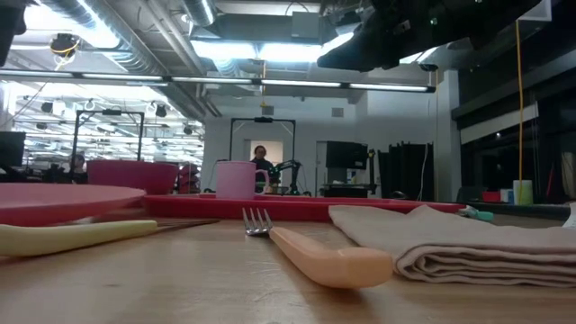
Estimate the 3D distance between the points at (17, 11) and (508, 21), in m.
0.479
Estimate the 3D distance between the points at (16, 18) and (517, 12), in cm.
47.0
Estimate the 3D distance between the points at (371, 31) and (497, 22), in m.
0.160
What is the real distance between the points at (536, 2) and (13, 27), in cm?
48.4
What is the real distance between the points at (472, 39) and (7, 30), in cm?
45.3
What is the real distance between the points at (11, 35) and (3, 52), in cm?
0.9
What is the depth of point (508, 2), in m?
0.347
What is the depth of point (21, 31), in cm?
15.1
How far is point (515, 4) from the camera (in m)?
0.347
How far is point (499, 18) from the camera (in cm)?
36.8
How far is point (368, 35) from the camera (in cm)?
34.5
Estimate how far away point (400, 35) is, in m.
0.323
